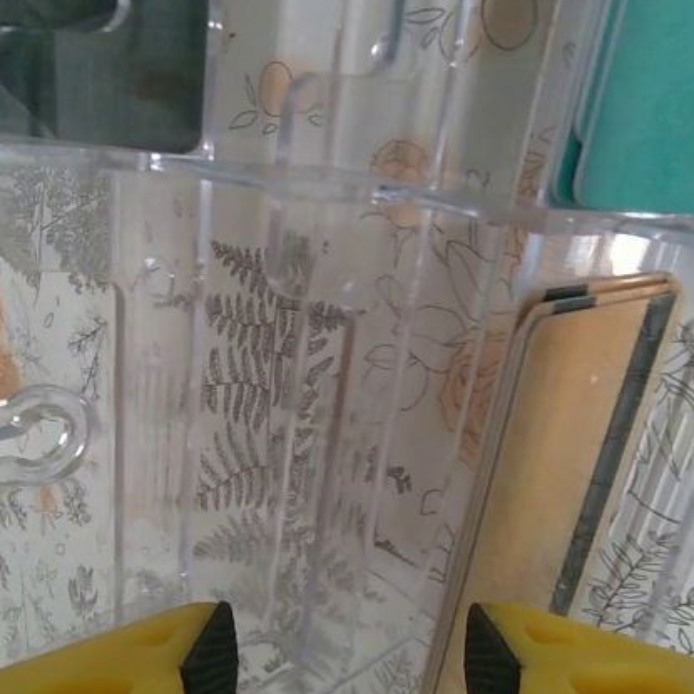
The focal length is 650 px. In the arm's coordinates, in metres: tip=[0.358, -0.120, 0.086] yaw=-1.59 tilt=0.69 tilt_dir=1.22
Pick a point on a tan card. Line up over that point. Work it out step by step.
Tan card: at (577, 477)
Where the gripper would land: (541, 482)
Gap right in the image: about 0.017 m
Gap up in the image: about 0.013 m
Image right, in the arm's axes = (cos(yaw), sin(yaw)) = (cos(-1.59), sin(-1.59)) = (-0.019, -1.000)
Image up, in the arm's axes = (-sin(yaw), cos(yaw)) = (1.000, -0.019)
Move = gap right * image right + gap up * image up = 0.017 * (-0.019, -1.000) + 0.013 * (1.000, -0.019) = (0.013, -0.017) m
New position = tip + move = (0.358, -0.120) + (0.013, -0.017) = (0.371, -0.137) m
Length of the move = sqrt(0.013^2 + (-0.017)^2) = 0.021 m
Already lined up (within 0.02 m)? 0.021 >= 0.02, so no
